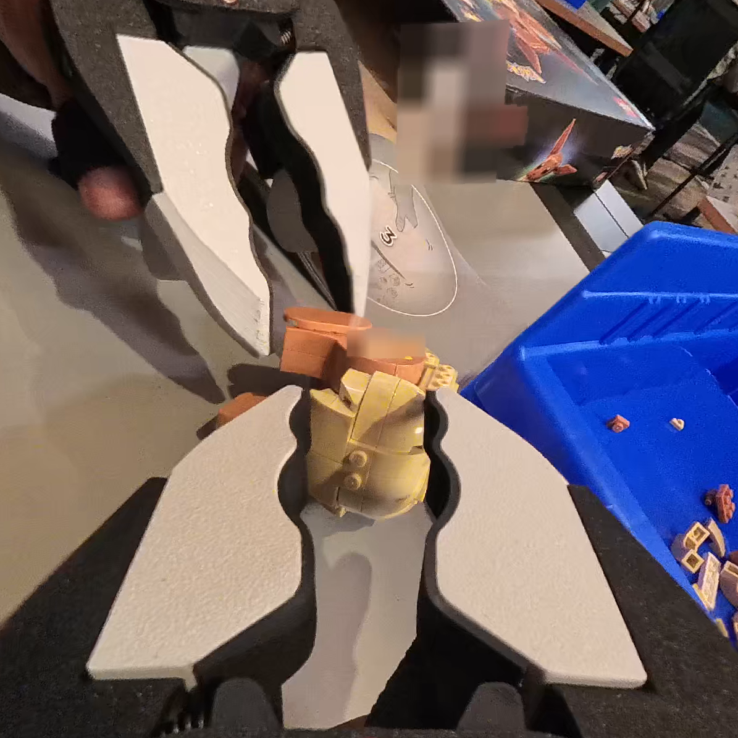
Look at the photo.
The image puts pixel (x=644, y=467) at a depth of 261 mm.
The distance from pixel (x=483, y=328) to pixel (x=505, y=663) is 272 mm.
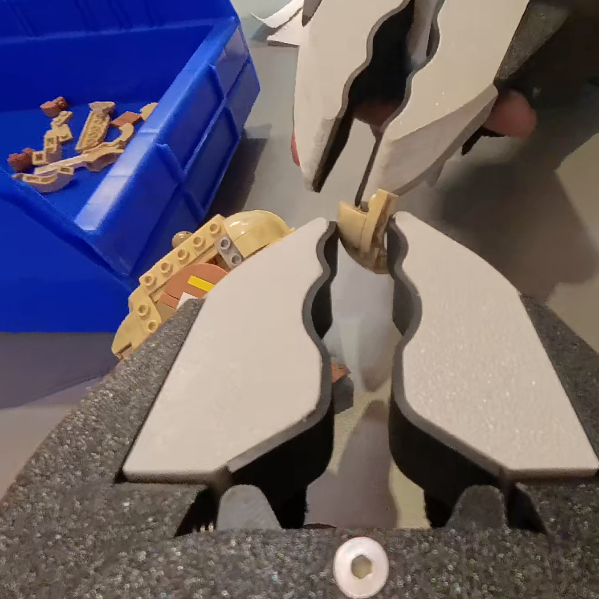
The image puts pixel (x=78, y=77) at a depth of 348 mm.
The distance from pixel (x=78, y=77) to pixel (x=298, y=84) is 275 mm.
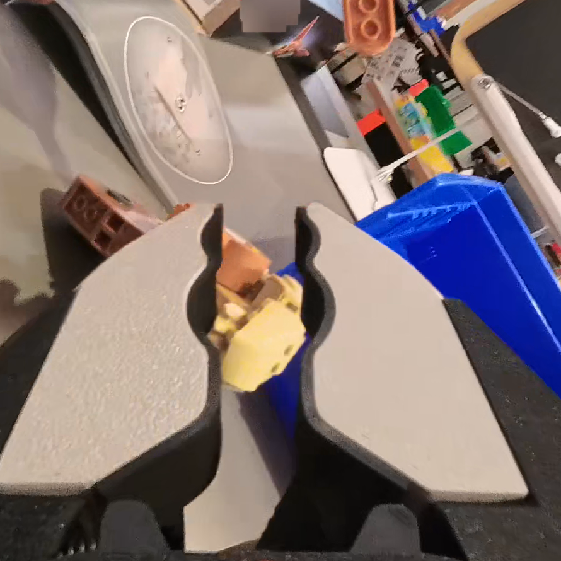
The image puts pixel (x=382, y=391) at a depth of 79 mm.
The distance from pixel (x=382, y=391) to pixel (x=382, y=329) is 14 mm.
